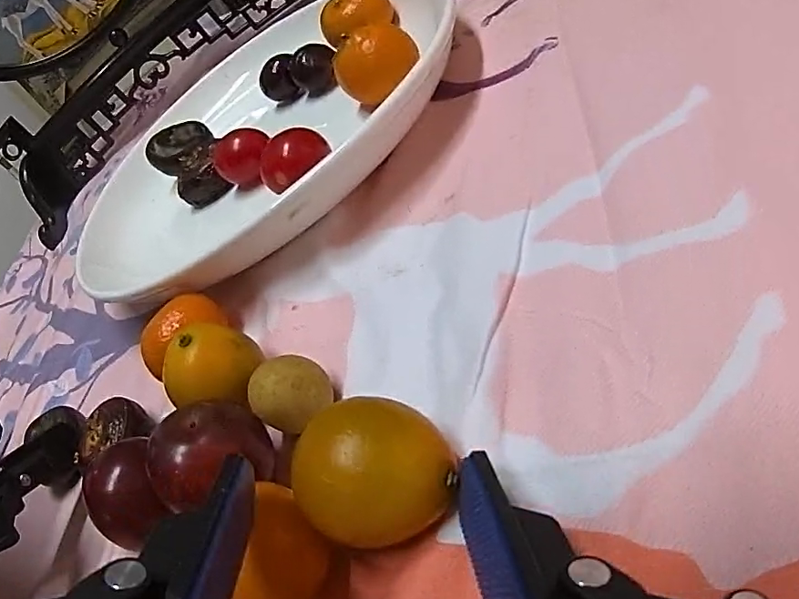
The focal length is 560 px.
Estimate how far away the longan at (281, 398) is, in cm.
17.0
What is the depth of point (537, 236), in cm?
16.2
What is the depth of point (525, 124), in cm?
19.6
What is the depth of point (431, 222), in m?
0.196
